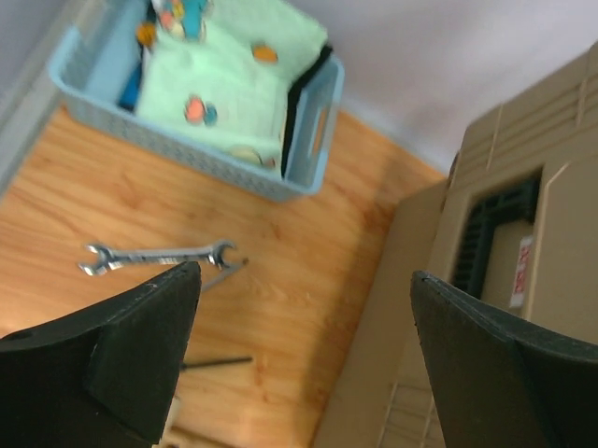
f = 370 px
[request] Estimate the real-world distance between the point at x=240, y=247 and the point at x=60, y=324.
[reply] 0.388 m or so.
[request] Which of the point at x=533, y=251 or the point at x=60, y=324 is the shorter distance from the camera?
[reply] I'd say the point at x=60, y=324.
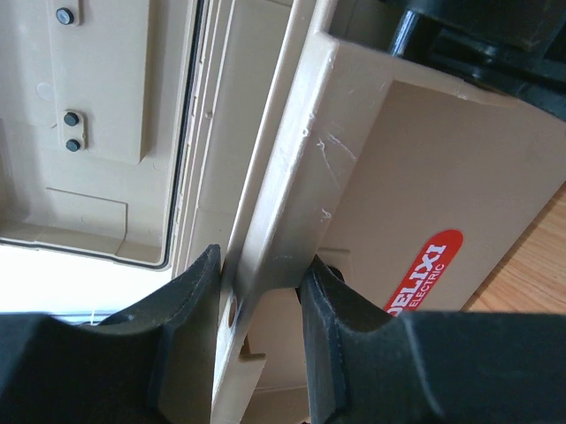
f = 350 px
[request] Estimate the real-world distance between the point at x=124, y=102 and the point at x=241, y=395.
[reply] 0.264 m or so.
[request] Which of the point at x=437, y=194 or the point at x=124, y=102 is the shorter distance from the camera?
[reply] I'd say the point at x=437, y=194.
